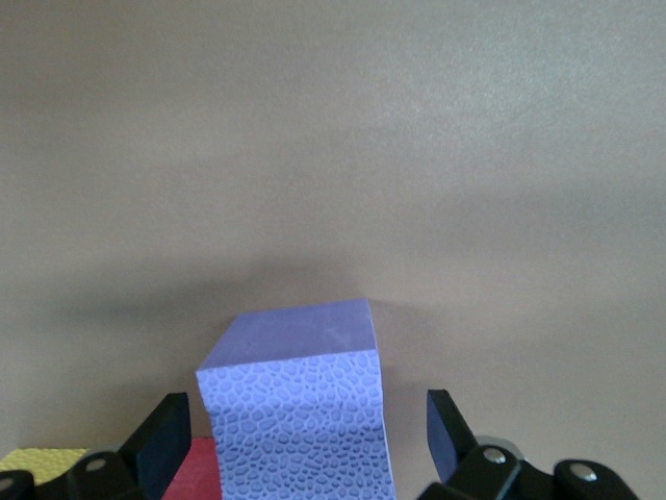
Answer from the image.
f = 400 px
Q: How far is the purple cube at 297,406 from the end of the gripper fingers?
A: 3.4 cm
